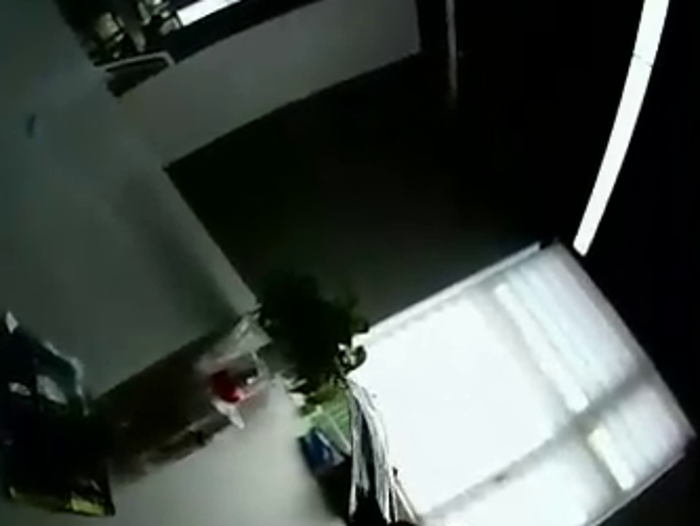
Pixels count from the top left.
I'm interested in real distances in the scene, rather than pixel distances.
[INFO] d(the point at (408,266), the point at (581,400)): 1.42m
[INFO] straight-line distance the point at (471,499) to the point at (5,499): 2.44m
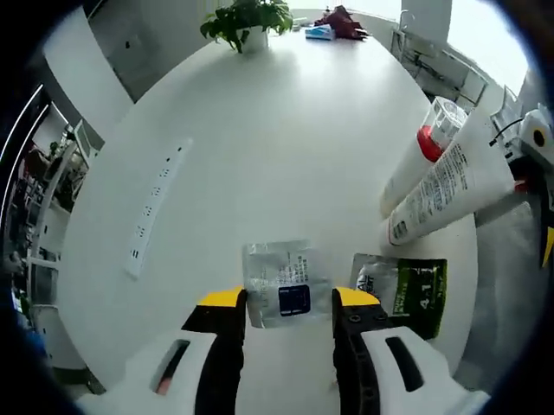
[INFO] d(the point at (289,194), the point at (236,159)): 0.11m
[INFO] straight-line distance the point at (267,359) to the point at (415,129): 0.47m
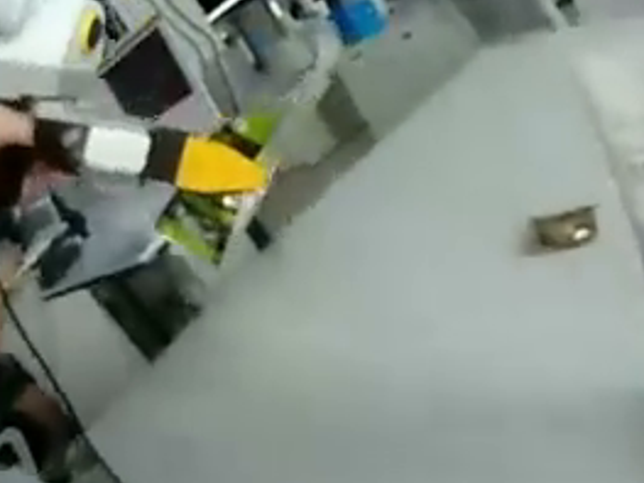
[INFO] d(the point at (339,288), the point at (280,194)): 3.20m
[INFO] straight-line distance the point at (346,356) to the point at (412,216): 0.22m
